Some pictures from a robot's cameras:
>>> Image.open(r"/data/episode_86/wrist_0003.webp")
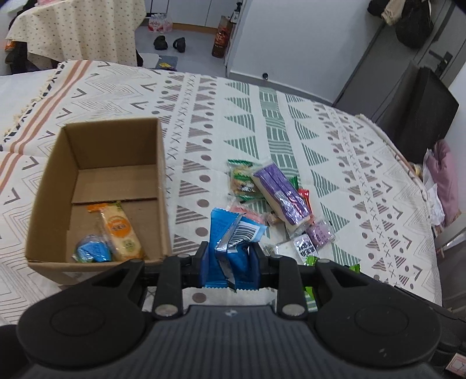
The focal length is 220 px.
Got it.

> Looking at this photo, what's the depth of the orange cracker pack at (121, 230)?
approximately 24.4 centimeters
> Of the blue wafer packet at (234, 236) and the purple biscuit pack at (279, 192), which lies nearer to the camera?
the blue wafer packet
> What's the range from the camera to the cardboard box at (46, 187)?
approximately 19.7 centimeters
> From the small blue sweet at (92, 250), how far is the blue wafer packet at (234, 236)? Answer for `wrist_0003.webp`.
approximately 19.4 centimeters
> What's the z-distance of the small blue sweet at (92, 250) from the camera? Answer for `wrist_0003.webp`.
approximately 22.1 centimeters
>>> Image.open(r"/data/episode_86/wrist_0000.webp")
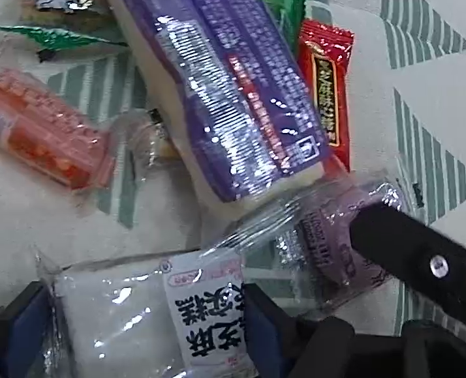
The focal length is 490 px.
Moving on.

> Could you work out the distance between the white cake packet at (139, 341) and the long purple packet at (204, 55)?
approximately 8.7 centimeters
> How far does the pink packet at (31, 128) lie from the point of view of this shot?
approximately 14.9 centimeters
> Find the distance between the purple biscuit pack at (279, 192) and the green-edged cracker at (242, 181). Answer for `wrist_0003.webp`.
approximately 7.0 centimeters
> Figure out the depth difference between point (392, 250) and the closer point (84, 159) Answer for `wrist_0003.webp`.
approximately 7.9 centimeters
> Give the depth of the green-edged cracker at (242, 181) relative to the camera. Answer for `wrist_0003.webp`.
approximately 36.3 centimeters
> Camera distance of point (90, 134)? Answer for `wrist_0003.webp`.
approximately 26.4 centimeters
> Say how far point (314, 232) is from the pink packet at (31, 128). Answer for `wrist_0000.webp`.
approximately 10.8 centimeters
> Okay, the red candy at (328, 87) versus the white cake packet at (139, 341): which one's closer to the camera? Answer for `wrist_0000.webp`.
the white cake packet
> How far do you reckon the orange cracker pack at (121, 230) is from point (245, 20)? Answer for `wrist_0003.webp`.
approximately 150.9 centimeters
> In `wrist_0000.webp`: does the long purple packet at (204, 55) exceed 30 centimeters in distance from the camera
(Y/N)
N
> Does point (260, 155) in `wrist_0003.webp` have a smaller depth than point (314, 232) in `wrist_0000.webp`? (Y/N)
N
